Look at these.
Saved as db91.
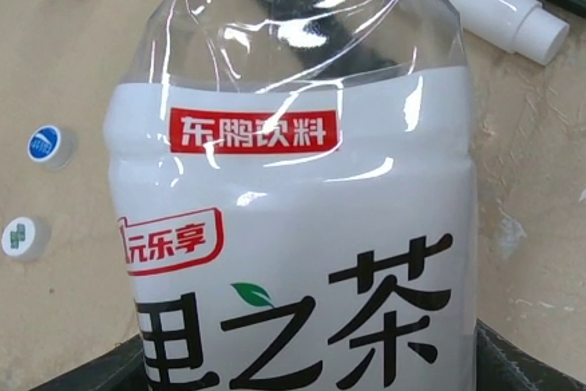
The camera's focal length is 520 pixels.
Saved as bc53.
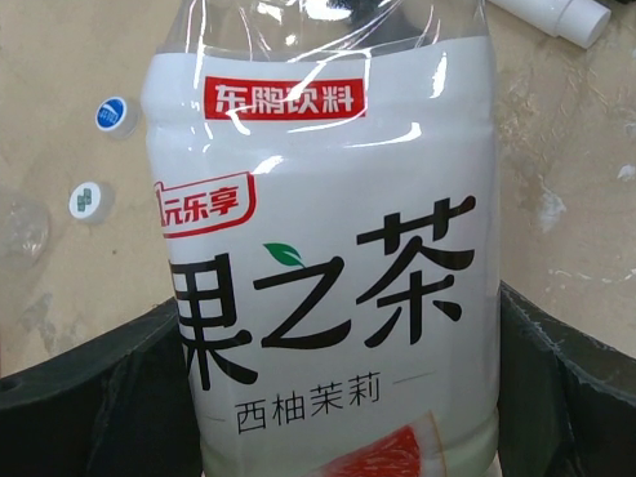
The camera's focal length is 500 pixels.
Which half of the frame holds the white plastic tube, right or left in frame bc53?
right

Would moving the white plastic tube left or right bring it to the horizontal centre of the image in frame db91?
left

